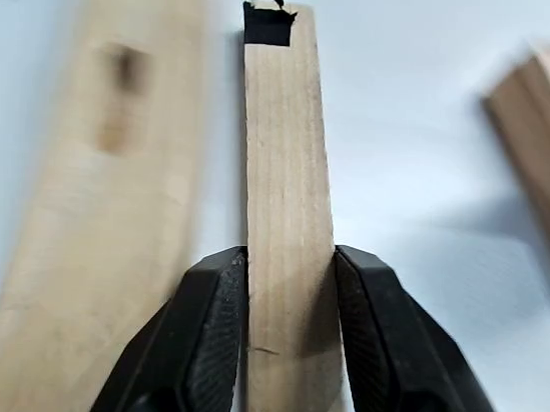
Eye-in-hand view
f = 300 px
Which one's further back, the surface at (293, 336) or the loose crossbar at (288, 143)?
loose crossbar at (288, 143)
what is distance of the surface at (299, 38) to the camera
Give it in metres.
0.124
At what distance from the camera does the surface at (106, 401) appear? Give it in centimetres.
5.2
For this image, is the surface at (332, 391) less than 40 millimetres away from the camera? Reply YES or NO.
NO.
